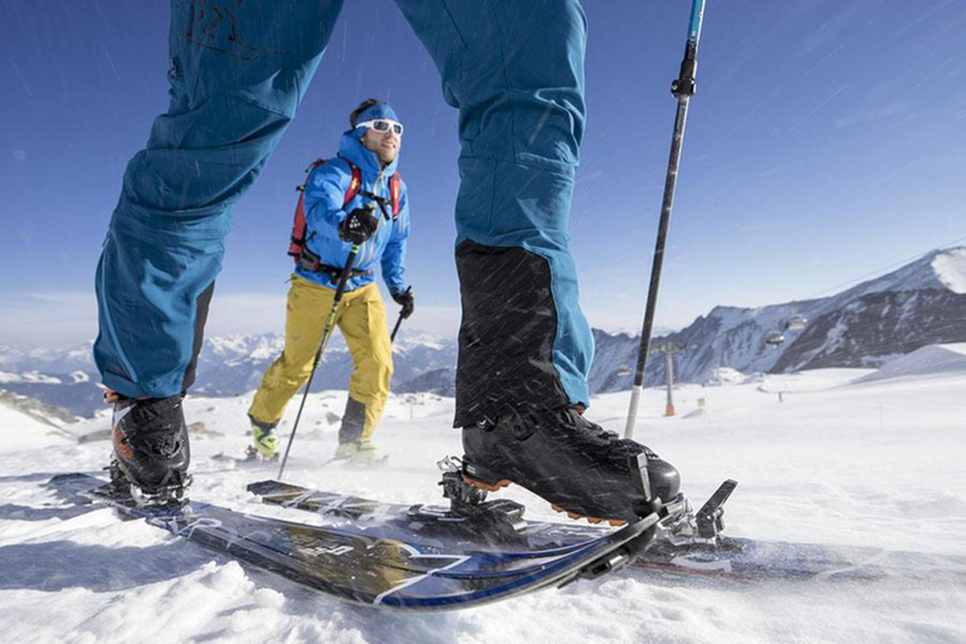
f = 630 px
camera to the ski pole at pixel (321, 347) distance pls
Close to 276.6 cm.

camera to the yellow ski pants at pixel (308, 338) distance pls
Close to 277.7 cm.

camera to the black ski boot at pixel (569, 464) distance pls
Close to 99.0 cm.

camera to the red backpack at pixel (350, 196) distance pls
Close to 278.7 cm.

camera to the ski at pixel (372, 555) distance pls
Close to 111.5 cm.

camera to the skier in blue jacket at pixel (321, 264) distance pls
Close to 275.8 cm.

